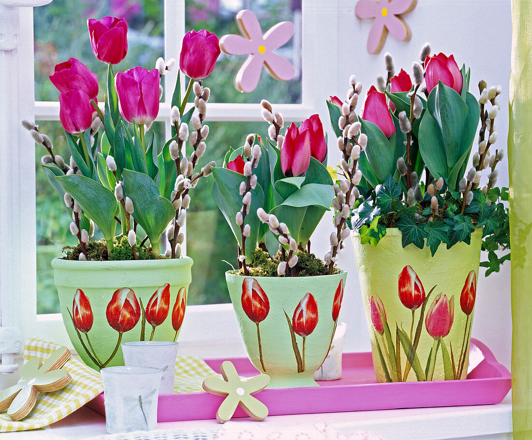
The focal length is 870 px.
[request] Depth of the wooden yellow flower cutout at (237, 393) from the viewer in mm?
[reply] about 961mm
[request] Of the small glass tumbler at (131, 398) and the light green flower pot at (403, 317), which one is farther from the camera?
[reply] the light green flower pot
[request] camera to the pink tray distance pls
Use mm.
[reply] about 1007mm
